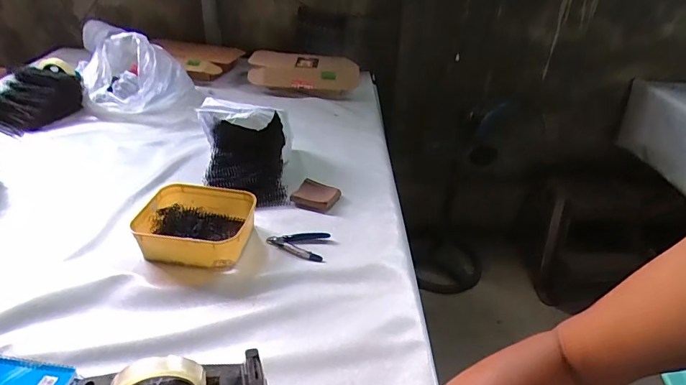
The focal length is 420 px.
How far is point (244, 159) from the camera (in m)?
0.885
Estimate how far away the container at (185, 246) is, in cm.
77.8
